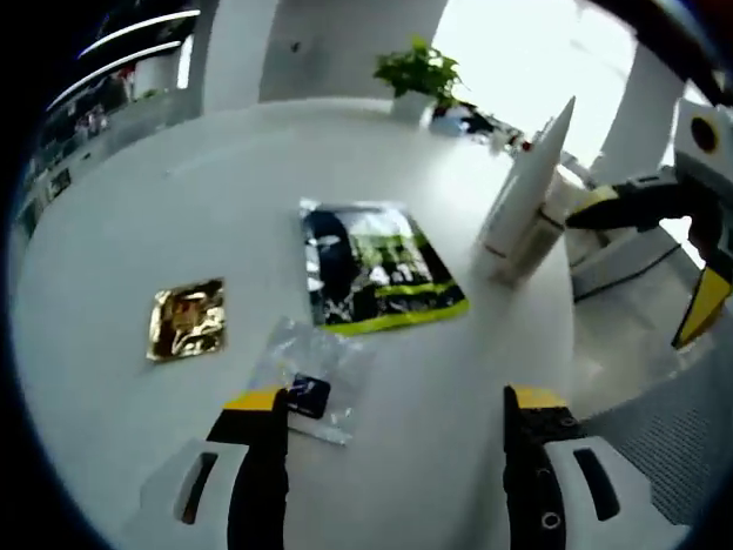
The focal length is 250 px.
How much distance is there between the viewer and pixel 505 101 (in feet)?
4.788

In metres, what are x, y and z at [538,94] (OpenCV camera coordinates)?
(1.352, -1.509, 1.262)

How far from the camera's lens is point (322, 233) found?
0.221 meters

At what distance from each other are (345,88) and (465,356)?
9.195 feet

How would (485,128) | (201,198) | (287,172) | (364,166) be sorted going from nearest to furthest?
(201,198) < (287,172) < (364,166) < (485,128)

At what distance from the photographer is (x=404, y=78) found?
0.693m

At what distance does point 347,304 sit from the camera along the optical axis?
0.559ft

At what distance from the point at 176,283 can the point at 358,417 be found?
0.168m

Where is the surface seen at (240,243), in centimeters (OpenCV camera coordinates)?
(-11.2, -2.8, 20.0)

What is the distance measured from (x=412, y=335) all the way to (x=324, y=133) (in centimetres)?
48.9

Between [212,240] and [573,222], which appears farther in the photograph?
[212,240]

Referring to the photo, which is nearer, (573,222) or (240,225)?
(573,222)

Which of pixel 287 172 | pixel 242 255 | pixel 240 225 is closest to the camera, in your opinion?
pixel 242 255

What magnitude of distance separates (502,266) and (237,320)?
0.721ft

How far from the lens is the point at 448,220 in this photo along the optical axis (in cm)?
28.1

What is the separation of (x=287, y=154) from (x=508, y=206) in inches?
13.37

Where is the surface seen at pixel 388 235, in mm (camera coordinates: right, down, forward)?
(20, -37, 232)

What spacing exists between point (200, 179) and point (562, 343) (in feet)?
1.561

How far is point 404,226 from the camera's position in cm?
24.8

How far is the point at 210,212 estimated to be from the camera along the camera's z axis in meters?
0.227

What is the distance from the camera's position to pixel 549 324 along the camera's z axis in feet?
0.613

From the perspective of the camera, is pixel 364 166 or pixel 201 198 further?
pixel 364 166

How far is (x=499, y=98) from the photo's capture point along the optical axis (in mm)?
1468
